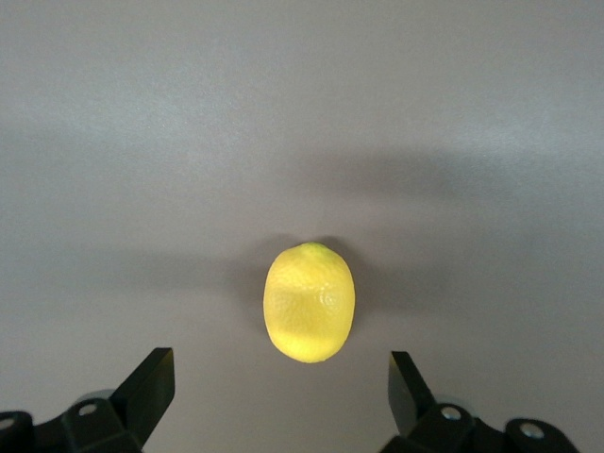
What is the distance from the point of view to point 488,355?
29.4cm

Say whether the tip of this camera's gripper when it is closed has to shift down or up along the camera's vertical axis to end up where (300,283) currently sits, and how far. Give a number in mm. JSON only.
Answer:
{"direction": "up", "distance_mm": 29}

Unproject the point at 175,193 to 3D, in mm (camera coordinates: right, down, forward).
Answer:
(-96, -27, 269)

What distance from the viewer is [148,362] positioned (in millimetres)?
136

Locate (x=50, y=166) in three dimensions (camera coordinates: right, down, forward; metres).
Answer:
(-0.186, -0.047, 0.265)

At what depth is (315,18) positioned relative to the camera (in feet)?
0.796

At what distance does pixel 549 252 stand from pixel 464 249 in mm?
65

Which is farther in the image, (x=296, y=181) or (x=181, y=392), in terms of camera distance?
(x=181, y=392)

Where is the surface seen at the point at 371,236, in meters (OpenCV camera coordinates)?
(0.050, 0.004, 0.275)

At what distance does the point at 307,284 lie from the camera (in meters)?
0.227

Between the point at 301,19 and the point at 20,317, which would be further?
the point at 20,317

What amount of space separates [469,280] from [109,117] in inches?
11.51

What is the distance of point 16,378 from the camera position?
0.304m

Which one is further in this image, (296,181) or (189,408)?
(189,408)

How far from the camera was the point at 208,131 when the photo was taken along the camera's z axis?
0.259m

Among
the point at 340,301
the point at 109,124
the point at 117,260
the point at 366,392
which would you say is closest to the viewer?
the point at 340,301

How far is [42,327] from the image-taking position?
29.3cm

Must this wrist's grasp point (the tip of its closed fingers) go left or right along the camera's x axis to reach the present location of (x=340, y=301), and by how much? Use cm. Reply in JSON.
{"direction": "right", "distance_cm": 3.3}

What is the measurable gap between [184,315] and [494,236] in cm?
24.7

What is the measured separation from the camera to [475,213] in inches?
10.62

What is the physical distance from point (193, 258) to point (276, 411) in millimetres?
148

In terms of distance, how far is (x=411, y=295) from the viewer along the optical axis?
0.284 metres

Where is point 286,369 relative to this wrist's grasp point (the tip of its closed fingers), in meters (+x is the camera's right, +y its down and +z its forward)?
(-0.005, 0.052, 0.135)

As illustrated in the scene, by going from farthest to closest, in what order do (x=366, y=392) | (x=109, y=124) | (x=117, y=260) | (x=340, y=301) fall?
1. (x=366, y=392)
2. (x=117, y=260)
3. (x=109, y=124)
4. (x=340, y=301)

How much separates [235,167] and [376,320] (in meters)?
0.160

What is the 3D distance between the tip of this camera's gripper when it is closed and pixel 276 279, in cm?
7.8

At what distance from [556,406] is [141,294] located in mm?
353
